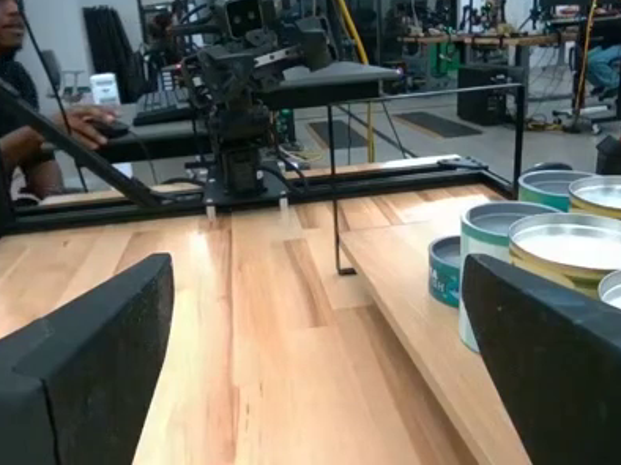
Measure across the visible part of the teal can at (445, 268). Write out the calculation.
Actual size: about 5.1 cm
Endpoints: (445, 238), (445, 303)
Size in pixels = 303 - 238 = 65 px
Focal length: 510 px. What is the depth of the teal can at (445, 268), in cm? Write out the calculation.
Depth = focal length * actual size / size in pixels = 510 * 5.1 / 65 = 40.0 cm
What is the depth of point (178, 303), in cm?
51.2
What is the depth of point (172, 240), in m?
0.670
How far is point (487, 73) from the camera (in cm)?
472.6
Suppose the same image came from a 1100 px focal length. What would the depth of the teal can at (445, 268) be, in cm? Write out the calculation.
Depth = focal length * actual size / size in pixels = 1100 * 5.1 / 65 = 86.3 cm
